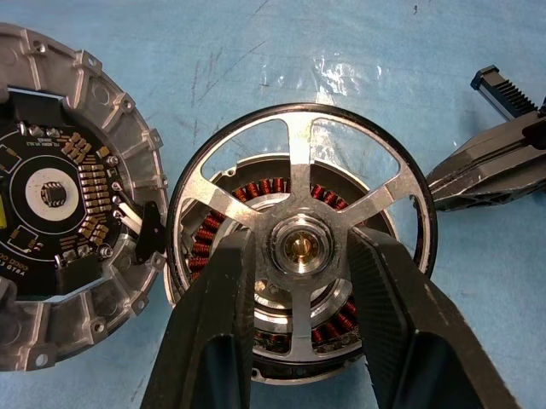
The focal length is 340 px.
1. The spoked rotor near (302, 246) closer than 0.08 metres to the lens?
No
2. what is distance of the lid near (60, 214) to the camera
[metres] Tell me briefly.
Close to 0.110 metres.
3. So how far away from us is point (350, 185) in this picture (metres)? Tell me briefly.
Close to 0.134 metres.
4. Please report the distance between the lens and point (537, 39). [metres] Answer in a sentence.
I'd say 0.249 metres.
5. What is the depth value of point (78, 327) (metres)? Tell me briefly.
Around 0.105 metres.
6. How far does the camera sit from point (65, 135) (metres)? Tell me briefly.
0.112 metres.
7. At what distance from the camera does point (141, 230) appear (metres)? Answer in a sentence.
It's about 0.126 metres away.
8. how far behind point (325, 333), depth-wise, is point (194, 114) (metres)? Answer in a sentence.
Point (194, 114) is 0.104 metres farther back.
